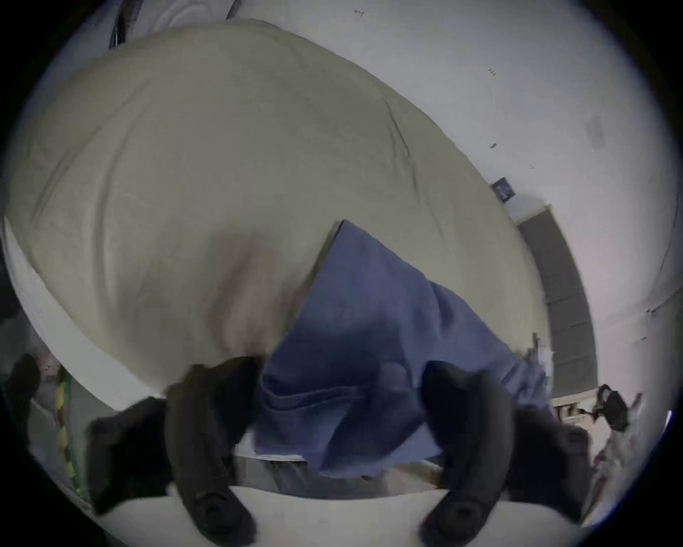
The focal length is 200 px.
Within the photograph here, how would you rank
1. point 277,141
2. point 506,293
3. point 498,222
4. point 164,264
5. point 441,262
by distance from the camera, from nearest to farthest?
point 164,264 → point 277,141 → point 441,262 → point 506,293 → point 498,222

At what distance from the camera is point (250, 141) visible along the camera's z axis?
0.473ft

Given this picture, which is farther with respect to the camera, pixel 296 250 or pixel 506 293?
pixel 506 293

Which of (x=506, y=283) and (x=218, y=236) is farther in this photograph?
(x=506, y=283)

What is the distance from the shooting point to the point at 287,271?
0.132 meters

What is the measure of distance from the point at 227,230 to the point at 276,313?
0.208 ft

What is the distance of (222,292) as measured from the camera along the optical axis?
0.350 ft

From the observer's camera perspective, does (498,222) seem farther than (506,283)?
Yes

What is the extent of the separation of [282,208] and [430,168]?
0.331 m

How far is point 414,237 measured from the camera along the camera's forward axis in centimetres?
21.4

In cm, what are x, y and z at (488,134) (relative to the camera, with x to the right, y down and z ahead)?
(78.6, -75.2, 71.5)

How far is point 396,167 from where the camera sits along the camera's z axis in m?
0.253

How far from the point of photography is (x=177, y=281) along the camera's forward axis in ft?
0.305

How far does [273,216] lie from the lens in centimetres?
13.7

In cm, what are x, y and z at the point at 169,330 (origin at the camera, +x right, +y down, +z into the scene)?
(-9.6, 3.1, 8.3)

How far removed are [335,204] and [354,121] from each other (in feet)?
0.615

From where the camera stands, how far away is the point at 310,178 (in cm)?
16.5

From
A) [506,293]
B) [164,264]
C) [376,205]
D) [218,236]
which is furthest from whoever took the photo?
[506,293]

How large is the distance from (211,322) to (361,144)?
25.9cm

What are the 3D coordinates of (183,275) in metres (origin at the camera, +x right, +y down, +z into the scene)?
(-0.093, 0.000, 0.096)

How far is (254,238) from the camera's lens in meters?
0.126

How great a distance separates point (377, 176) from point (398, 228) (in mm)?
70
